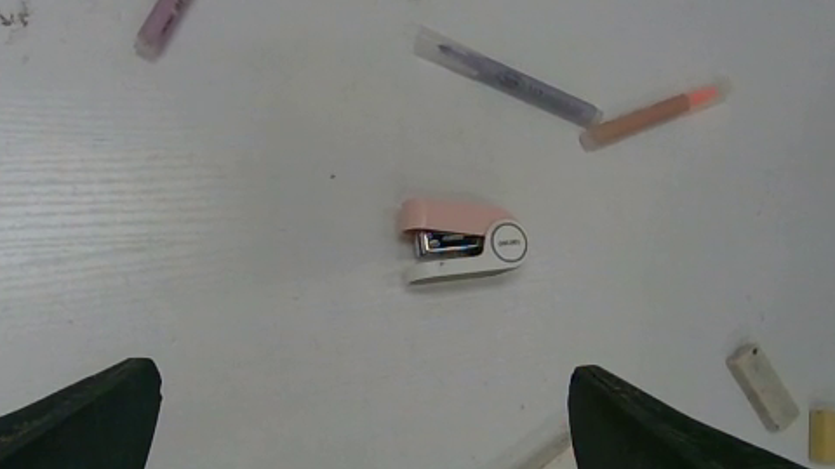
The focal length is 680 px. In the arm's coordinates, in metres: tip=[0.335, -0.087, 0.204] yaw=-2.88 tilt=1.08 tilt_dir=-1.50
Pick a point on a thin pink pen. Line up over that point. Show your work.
Thin pink pen: at (160, 28)
Spot straight below the gripper: (240, 394)
Offset right in the image ≈ -0.048 m
Offset up in the image ≈ 0.174 m
Image right, in the arm's axes = (cos(yaw), sin(yaw)) = (cos(-2.88), sin(-2.88)) = (-0.966, -0.259)
Image up, in the arm's axes = (-sin(yaw), cos(yaw)) = (0.259, -0.966)
Move = offset right × image right + offset up × image up = -0.048 × (-0.966, -0.259) + 0.174 × (0.259, -0.966) = (0.091, -0.156) m
New position = tip + move = (0.335, -0.087) + (0.091, -0.156) = (0.426, -0.243) m
Distance to move = √(0.091² + (-0.156)²) = 0.181 m
Lined up before moving (within 0.02 m)? 0.181 ≥ 0.02, so no
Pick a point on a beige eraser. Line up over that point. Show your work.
Beige eraser: at (830, 428)
Spot straight below the gripper: (240, 394)
Offset right in the image ≈ 0.367 m
Offset up in the image ≈ -0.017 m
Image right, in the arm's axes = (cos(yaw), sin(yaw)) = (cos(-2.88), sin(-2.88)) = (-0.966, -0.259)
Image up, in the arm's axes = (-sin(yaw), cos(yaw)) = (0.259, -0.966)
Move = offset right × image right + offset up × image up = 0.367 × (-0.966, -0.259) + (-0.017) × (0.259, -0.966) = (-0.359, -0.079) m
New position = tip + move = (0.335, -0.087) + (-0.359, -0.079) = (-0.024, -0.166) m
Distance to move = √((-0.359)² + (-0.079)²) = 0.368 m
Lined up before moving (within 0.02 m)? 0.368 ≥ 0.02, so no
